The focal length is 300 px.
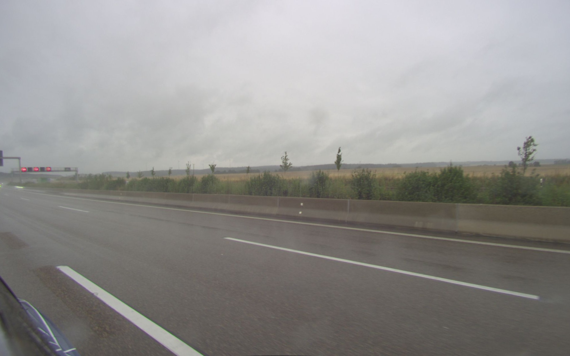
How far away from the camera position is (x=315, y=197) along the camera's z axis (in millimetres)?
12211

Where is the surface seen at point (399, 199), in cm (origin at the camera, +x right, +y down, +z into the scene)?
(421, 77, 1047)

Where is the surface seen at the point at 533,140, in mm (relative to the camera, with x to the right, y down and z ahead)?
(22709, -3203, 26565)

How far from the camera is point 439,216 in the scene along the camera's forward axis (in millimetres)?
8865

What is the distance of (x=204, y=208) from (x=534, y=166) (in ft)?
47.0

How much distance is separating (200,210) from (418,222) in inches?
465

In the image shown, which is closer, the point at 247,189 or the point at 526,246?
the point at 526,246

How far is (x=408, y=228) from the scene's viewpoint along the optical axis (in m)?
9.32

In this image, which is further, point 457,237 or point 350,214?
point 350,214

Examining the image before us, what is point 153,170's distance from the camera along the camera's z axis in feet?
260

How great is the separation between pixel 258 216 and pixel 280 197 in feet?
4.74

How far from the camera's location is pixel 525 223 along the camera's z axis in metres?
7.54

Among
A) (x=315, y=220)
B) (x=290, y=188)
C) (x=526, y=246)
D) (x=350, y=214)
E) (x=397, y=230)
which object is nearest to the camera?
(x=526, y=246)

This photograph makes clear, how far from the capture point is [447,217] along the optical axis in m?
8.78

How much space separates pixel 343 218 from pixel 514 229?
491 cm

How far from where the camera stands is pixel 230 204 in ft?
50.6

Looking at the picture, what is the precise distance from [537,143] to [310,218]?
1051 inches

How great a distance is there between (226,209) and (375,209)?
26.5ft

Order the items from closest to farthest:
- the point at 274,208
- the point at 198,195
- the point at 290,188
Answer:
the point at 274,208
the point at 290,188
the point at 198,195

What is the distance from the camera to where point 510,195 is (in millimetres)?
8234

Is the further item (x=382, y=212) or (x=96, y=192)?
(x=96, y=192)

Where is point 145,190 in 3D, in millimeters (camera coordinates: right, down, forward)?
(-10393, 1036, 22813)

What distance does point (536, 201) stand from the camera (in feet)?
25.0
